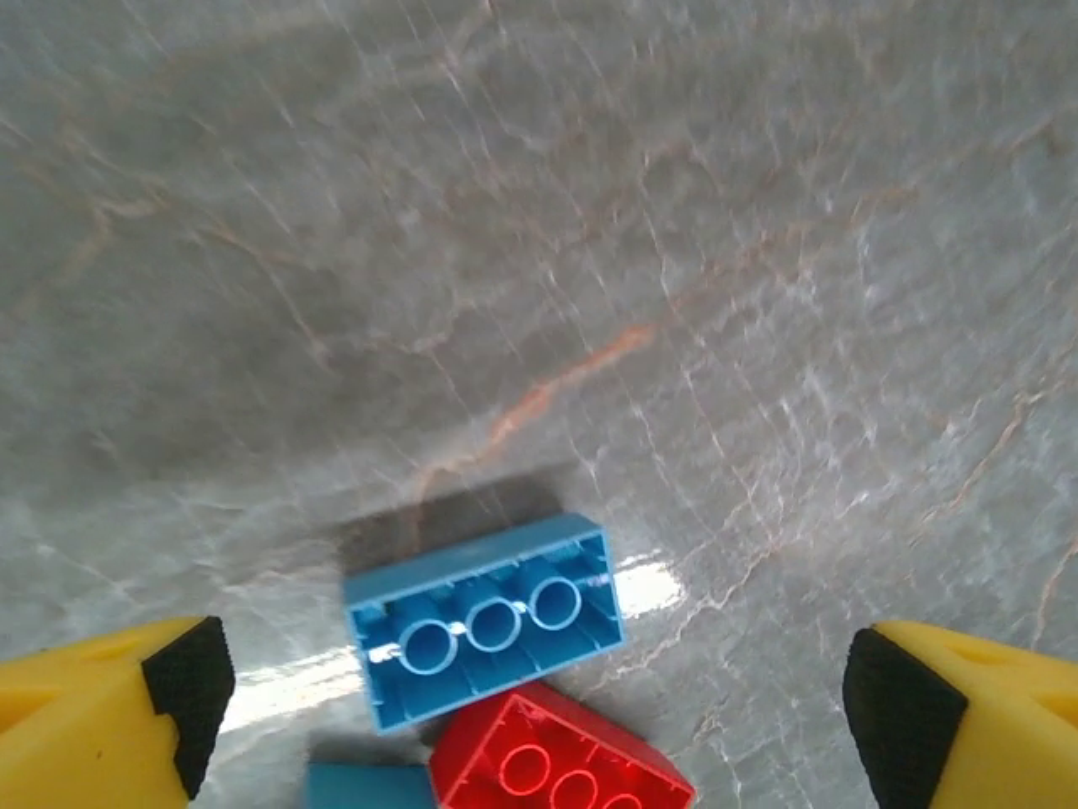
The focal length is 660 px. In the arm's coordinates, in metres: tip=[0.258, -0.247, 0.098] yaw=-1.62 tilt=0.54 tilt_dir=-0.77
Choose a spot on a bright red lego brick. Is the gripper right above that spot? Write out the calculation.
Bright red lego brick: pixel (526, 749)
Where the gripper would land: (425, 526)
Error right in the image ≈ 0.021 m
Error up in the image ≈ -0.055 m
Image right, in the arm's axes = (cos(yaw), sin(yaw)) = (cos(-1.62), sin(-1.62)) = (-0.049, -0.999)
Image up, in the arm's axes = (-sin(yaw), cos(yaw)) = (0.999, -0.049)
Move = error right × image right + error up × image up = 0.021 × (-0.049, -0.999) + (-0.055) × (0.999, -0.049) = (-0.056, -0.018) m
Goal = tip + move = (0.258, -0.247) + (-0.056, -0.018) = (0.202, -0.265) m
Length of the move = √((-0.056)² + (-0.018)²) = 0.059 m
Lined up (within 0.02 m)? 0.059 ≥ 0.02, so no
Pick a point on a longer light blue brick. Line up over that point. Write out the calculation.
Longer light blue brick: pixel (474, 619)
Where the gripper would land: (425, 526)
Error right in the image ≈ 0.008 m
Error up in the image ≈ -0.020 m
Image right, in the arm's axes = (cos(yaw), sin(yaw)) = (cos(-1.62), sin(-1.62)) = (-0.049, -0.999)
Image up, in the arm's axes = (-sin(yaw), cos(yaw)) = (0.999, -0.049)
Move = error right × image right + error up × image up = 0.008 × (-0.049, -0.999) + (-0.020) × (0.999, -0.049) = (-0.020, -0.007) m
Goal = tip + move = (0.258, -0.247) + (-0.020, -0.007) = (0.238, -0.254) m
Length of the move = √((-0.020)² + (-0.007)²) = 0.021 m
Lined up to begin with (within 0.02 m)? 0.021 ≥ 0.02, so no
